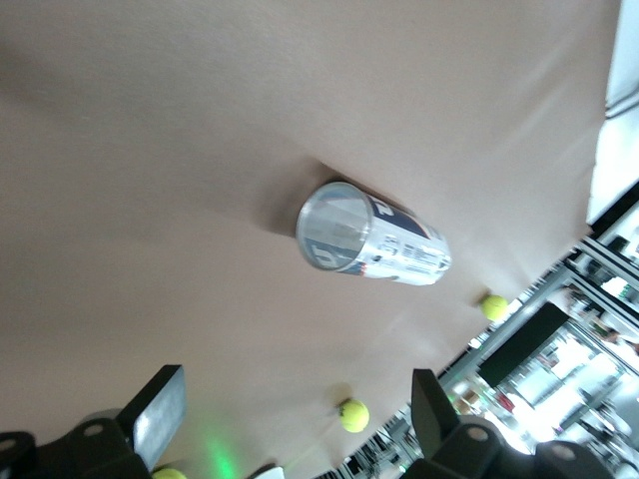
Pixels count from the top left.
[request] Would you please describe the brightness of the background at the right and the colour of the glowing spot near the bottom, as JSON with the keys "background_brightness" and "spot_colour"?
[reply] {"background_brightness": "bright", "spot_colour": "green"}
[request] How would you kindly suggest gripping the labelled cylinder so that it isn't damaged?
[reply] Gently, around its sides, without squeezing hard.
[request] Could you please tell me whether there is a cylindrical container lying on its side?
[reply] Yes, a cylindrical container is lying on its side on the surface.
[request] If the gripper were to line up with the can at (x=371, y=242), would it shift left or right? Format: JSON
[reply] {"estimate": "right"}
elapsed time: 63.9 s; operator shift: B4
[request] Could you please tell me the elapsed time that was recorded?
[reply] 63.9 s
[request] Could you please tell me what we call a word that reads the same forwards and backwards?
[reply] A word that reads the same in both directions is called a palindrome.
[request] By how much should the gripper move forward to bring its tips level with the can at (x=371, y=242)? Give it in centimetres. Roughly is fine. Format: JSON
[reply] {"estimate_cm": 15}
